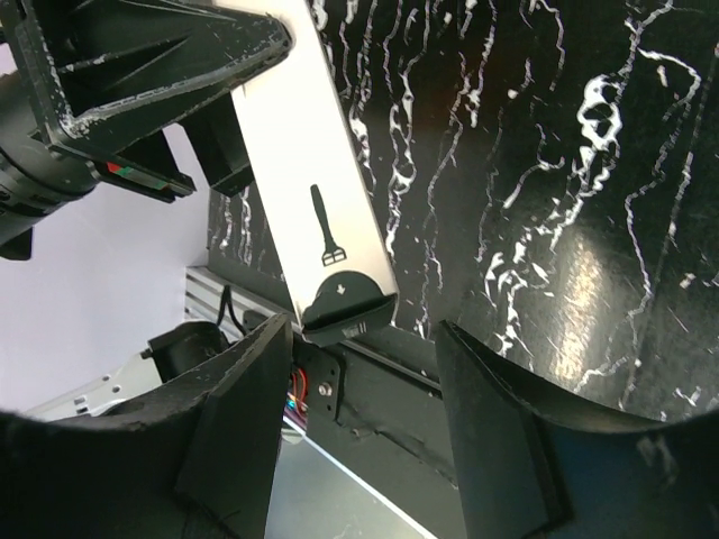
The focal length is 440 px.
For pixel (515, 421) and pixel (575, 334), which is farther from the camera?
Answer:
pixel (575, 334)
How far back from the lens is pixel (212, 503)?
Answer:
79 mm
How far does pixel (212, 503) sit from pixel (530, 40)?
Answer:
326 mm
closer to camera: pixel (530, 40) or pixel (114, 28)?
Answer:
pixel (114, 28)
